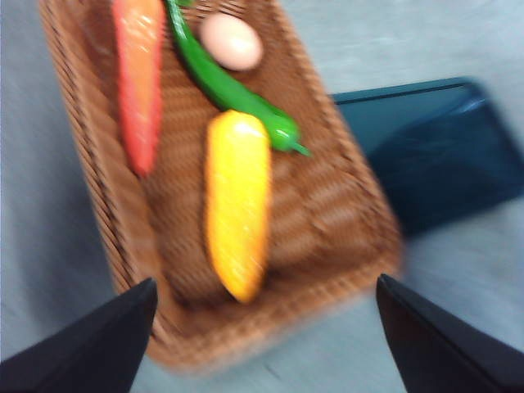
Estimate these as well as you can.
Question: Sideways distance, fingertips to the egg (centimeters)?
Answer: 3.4 left

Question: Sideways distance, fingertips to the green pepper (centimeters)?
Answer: 3.1 left

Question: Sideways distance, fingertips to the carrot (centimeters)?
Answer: 9.9 left

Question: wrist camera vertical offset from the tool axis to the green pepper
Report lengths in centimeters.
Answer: 4.4 up

